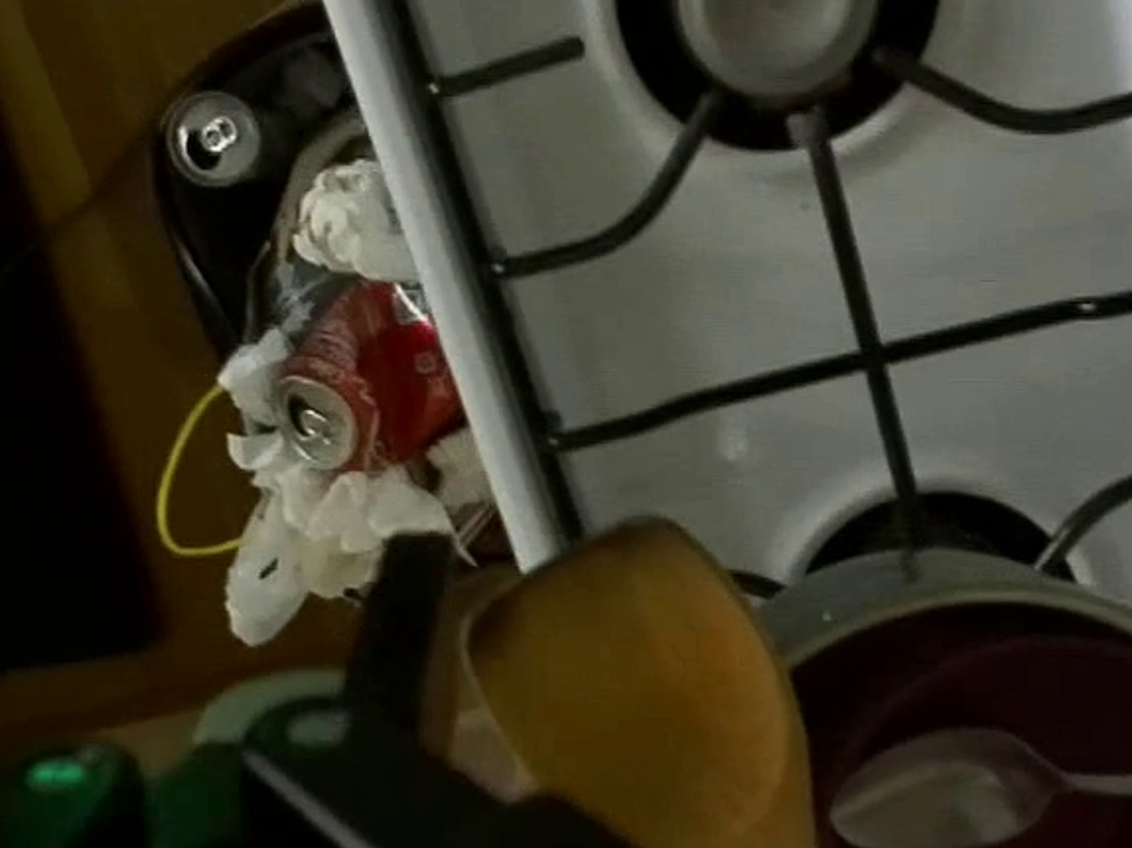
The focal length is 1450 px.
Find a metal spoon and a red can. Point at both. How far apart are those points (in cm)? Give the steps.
Metal spoon: pixel (961, 785), depth ≈ 41.4 cm
Red can: pixel (365, 391), depth ≈ 74.3 cm
Difference across the image ≈ 24.8 cm
Depth difference = 74.3 - 41.4 = 32.9 cm
Distance = √(difference across the image² + depth difference²) = √(24.8² + 32.9²) = 41.2 cm
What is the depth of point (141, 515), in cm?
154.3
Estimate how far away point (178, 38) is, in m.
1.389
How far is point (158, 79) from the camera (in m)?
1.403
